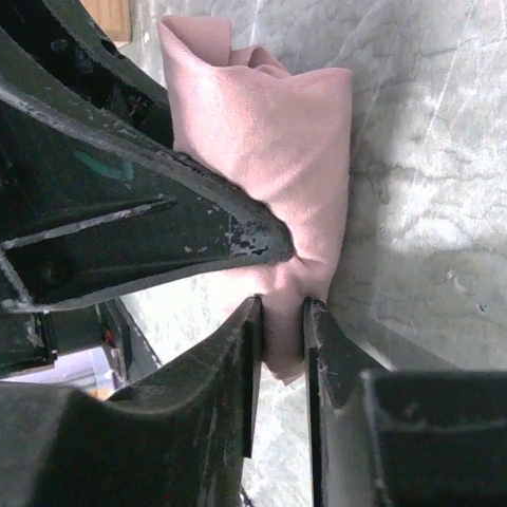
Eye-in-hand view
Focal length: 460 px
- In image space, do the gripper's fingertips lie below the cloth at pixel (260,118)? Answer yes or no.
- yes
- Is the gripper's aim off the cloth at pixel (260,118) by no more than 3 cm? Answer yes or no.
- no
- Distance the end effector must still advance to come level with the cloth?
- 1.9 cm
